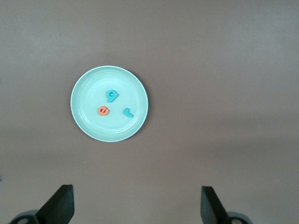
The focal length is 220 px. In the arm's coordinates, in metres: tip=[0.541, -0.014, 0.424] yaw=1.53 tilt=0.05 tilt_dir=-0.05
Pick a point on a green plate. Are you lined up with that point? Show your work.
Green plate: pixel (108, 103)
Spot straight below the gripper: (148, 110)
Offset right in the image ≈ -0.104 m
Offset up in the image ≈ 0.016 m
Image right, in the arm's axes = (cos(yaw), sin(yaw)) = (cos(1.53), sin(1.53)) = (0.041, 0.999)
Image up, in the arm's axes = (-sin(yaw), cos(yaw)) = (-0.999, 0.041)
Move = offset right × image right + offset up × image up = -0.104 × (0.041, 0.999) + 0.016 × (-0.999, 0.041) = (-0.020, -0.103) m
Target = tip + move = (0.541, -0.014) + (-0.020, -0.103) = (0.521, -0.117) m
Length of the move = √((-0.020)² + (-0.103)²) = 0.105 m
Lined up (within 0.02 m)? 0.105 ≥ 0.02, so no
